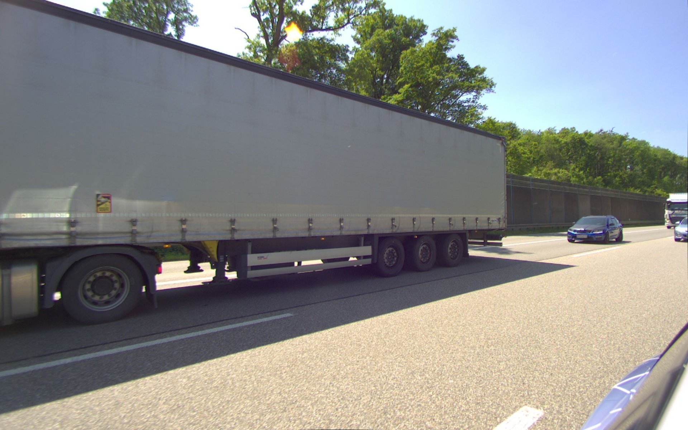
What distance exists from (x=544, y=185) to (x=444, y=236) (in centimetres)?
3014

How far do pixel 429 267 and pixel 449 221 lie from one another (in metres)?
1.41

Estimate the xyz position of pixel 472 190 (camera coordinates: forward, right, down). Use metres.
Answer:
(10.60, 3.96, -0.58)

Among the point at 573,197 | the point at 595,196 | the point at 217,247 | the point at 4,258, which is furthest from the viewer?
the point at 595,196

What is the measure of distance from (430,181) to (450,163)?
3.34 feet

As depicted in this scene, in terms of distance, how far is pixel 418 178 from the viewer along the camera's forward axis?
9070 mm

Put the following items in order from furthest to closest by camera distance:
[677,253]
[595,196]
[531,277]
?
[595,196]
[677,253]
[531,277]

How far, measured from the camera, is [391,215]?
833 centimetres

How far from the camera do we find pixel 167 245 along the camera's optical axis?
580cm

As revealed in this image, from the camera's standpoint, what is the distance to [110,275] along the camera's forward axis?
16.3ft

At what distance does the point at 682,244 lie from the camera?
17.4 meters

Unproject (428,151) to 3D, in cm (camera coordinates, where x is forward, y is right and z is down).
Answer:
(933, 233, -150)

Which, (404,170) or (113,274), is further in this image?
(404,170)

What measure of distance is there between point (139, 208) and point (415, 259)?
6.43m

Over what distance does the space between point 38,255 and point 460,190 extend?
9315 millimetres

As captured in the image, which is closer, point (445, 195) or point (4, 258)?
point (4, 258)

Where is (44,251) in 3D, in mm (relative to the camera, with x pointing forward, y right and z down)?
(5042, -4180, 559)

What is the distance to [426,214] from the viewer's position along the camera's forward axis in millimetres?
9157

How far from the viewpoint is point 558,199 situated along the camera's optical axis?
120 ft

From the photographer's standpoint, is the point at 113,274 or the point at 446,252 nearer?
the point at 113,274

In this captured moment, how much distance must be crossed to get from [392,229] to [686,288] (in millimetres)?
5877

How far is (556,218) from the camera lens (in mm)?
35960

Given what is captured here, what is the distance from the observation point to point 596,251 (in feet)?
46.8
